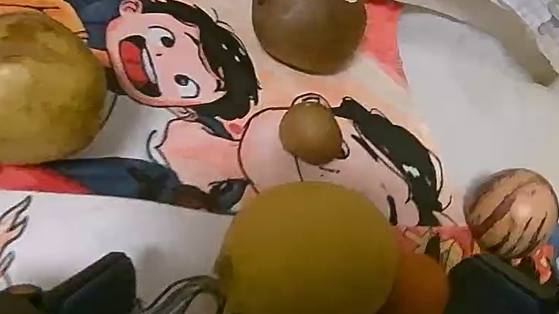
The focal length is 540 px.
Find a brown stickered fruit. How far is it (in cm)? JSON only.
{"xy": [309, 15], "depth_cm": 26.3}
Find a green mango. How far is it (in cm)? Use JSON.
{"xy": [6, 91], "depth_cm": 14.4}
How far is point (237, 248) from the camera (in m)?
0.16
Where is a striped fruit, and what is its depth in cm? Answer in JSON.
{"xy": [511, 210], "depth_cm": 25.2}
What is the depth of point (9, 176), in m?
0.17
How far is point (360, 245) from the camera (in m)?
0.17
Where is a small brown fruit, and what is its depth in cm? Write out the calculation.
Location: (313, 131)
Opposite edges: (298, 102), (321, 165)
Apparent size = sqrt((321 - 298)**2 + (165 - 102)**2) = 67 px
True size ~ 3.1 cm
Distance = focal length * true size / apparent size = 540 * 3.1 / 67 = 25.0 cm
